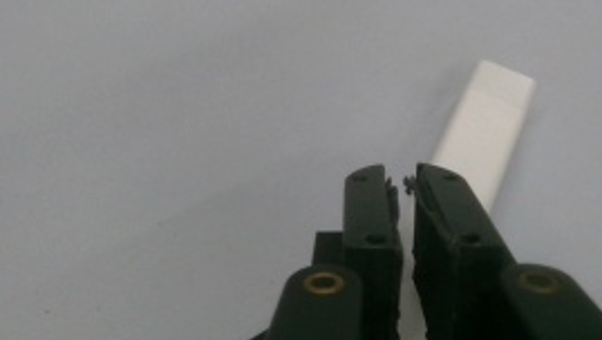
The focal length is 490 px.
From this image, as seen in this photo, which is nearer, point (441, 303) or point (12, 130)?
point (441, 303)

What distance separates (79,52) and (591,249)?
0.178 m

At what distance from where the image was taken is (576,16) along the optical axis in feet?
0.556

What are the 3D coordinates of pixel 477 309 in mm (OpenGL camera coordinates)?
(28, -22, -74)

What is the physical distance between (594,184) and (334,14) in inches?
4.13

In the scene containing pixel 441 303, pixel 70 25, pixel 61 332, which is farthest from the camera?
pixel 70 25

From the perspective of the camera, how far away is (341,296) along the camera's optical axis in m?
0.069

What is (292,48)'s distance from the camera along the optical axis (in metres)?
0.171

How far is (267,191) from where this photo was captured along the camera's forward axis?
14.9 cm

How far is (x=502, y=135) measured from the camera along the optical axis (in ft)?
0.420

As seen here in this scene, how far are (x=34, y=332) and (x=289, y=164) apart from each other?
8.3 centimetres

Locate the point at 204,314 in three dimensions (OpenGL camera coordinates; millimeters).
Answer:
(-26, -39, -135)

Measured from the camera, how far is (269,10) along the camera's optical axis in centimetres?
17.9

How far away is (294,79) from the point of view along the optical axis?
16.5 cm

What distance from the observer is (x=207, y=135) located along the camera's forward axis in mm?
159

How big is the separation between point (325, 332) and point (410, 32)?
13.4 cm

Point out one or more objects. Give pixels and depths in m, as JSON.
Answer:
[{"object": "white stick", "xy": [484, 130], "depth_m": 0.128}]

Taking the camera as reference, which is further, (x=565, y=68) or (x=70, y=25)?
(x=70, y=25)
